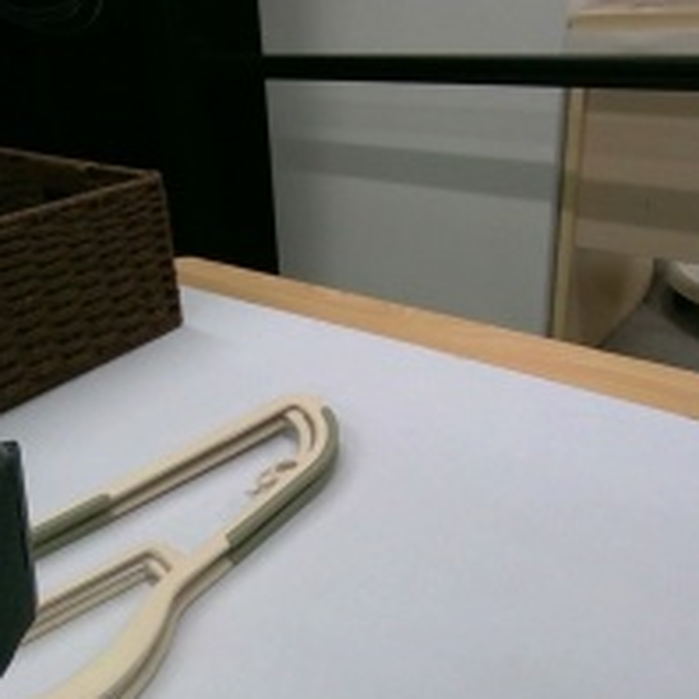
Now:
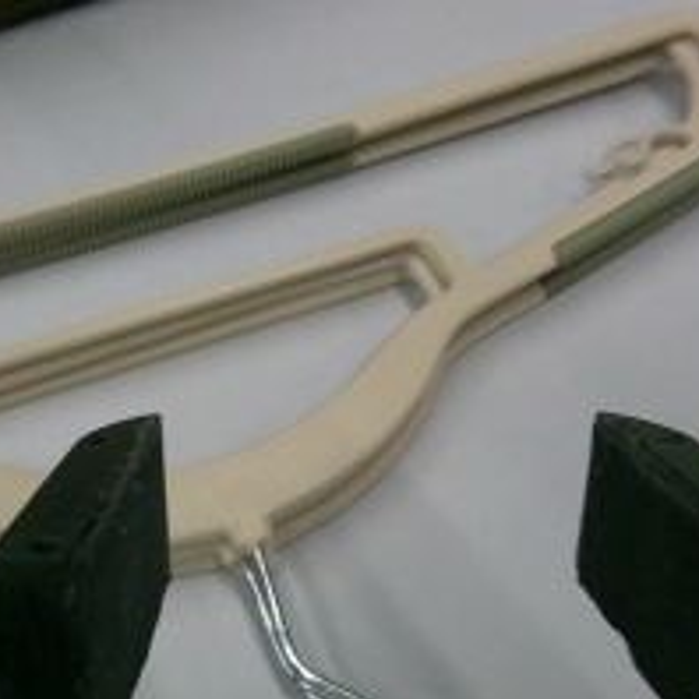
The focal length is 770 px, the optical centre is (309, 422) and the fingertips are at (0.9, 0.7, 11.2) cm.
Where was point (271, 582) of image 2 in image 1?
out of view
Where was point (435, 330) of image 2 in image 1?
[164, 594]
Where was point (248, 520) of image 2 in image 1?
out of view
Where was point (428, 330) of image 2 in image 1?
[161, 595]
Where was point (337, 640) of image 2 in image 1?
out of view
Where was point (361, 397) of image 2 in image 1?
[127, 641]
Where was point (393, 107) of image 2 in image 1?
[131, 478]
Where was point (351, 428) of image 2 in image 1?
[122, 656]
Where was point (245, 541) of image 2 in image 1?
out of view
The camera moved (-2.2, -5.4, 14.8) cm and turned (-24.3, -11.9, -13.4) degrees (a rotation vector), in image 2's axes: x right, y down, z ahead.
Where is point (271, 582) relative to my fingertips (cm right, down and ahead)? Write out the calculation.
Match in image 1: out of view, so can't triangulate
Estimated depth ≈ 16.6 cm
Right of the camera = (x − centre x) × depth / focal length = (271 − 309) × 16.6 / 770 = -0.8 cm
Down from the camera = (y − centre y) × depth / focal length = (582 − 422) × 16.6 / 770 = 3.4 cm
Offset = (right, down, depth) − fingertips = (-0.8, 3.4, 16.6) − (0.9, 0.7, 11.2) = (-1.7, 2.7, 5.4) cm
Between the fingers? no
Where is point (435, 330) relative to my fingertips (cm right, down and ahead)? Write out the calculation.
Match in image 1: (164, 594)
Lens distortion: small
Without the rotation = (164, 594) rotated by (24.3, 11.9, 13.4) degrees = (330, 245)
Disparity in x = 330 − 435 = -105 px
Pixels from centre = 330 − 309 = 21 px
Depth = (focal length × move right − pixels from centre × move ahead) / disparity = (770 × (-2.2) − 21 × 14.8) / (-105) = (-1694 − 310.8) / (-105) = -2004.8 / (-105) = 19.1 cm
Right of the camera = (x − centre x) × depth / focal length = (435 − 309) × 19.1 / 770 = 3.1 cm
Down from the camera = (y − centre y) × depth / focal length = (330 − 422) × 19.1 / 770 = -2.3 cm
Offset = (right, down, depth) − fingertips = (3.1, -2.3, 19.1) − (0.9, 0.7, 11.2) = (2.2, -3.0, 7.9) cm
Between the fingers? no
